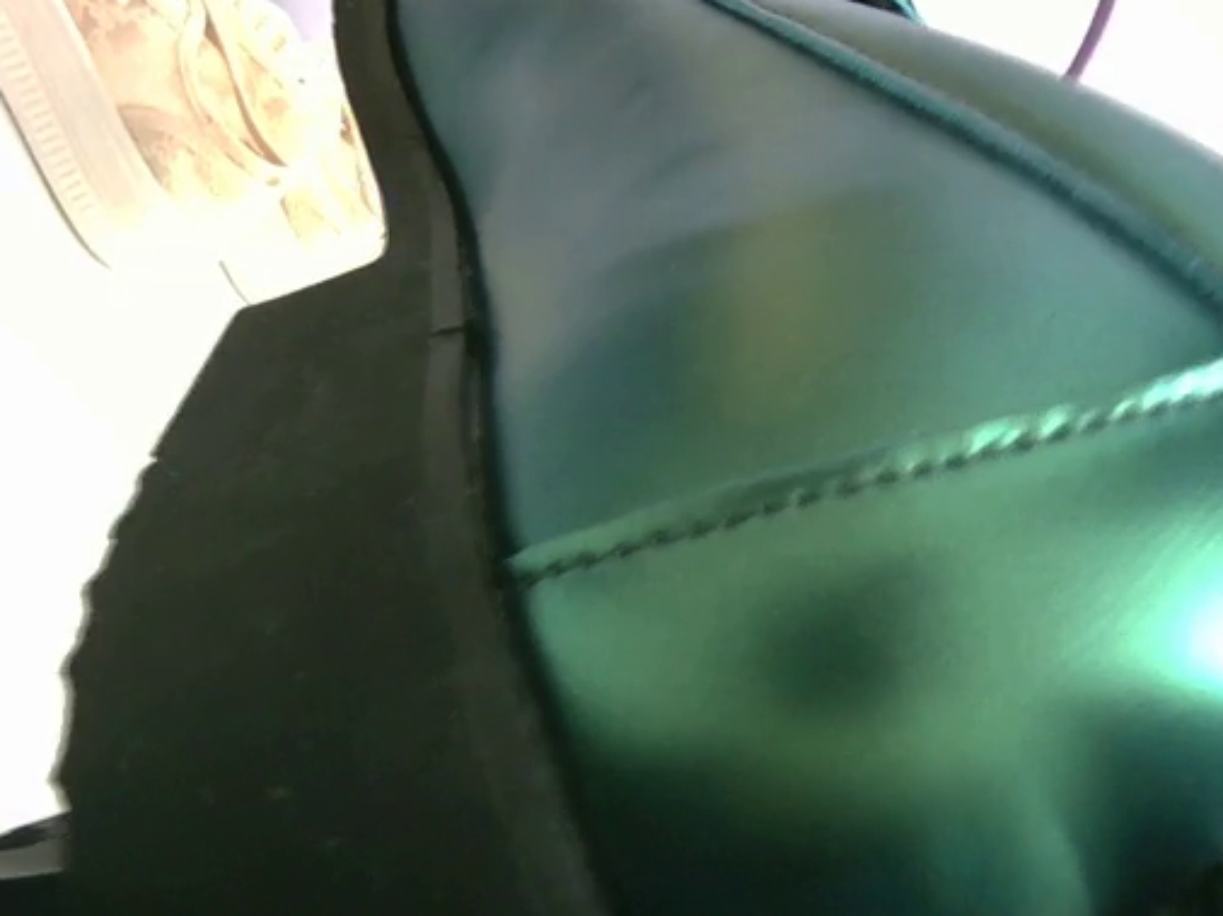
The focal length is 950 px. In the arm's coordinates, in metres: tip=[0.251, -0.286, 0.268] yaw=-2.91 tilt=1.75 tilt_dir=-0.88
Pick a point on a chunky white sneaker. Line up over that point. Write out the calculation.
Chunky white sneaker: at (192, 134)
Going straight down, the gripper lands: left of the image
Error right in the image ≈ -0.166 m (measured in the arm's xy plane; from this camera angle, the point appears right of the landing spot)
Error up in the image ≈ 0.326 m
Image right, in the arm's axes = (cos(yaw), sin(yaw)) = (cos(-2.91), sin(-2.91)) = (-0.973, -0.230)
Image up, in the arm's axes = (-sin(yaw), cos(yaw)) = (0.230, -0.973)
Move = error right * image right + error up * image up = -0.166 * (-0.973, -0.230) + 0.326 * (0.230, -0.973) = (0.236, -0.279) m
Target = tip + move = (0.251, -0.286) + (0.236, -0.279) = (0.487, -0.565) m
Distance to move = sqrt(0.236^2 + (-0.279)^2) = 0.365 m
Lined up before moving (within 0.02 m)? 0.365 >= 0.02, so no
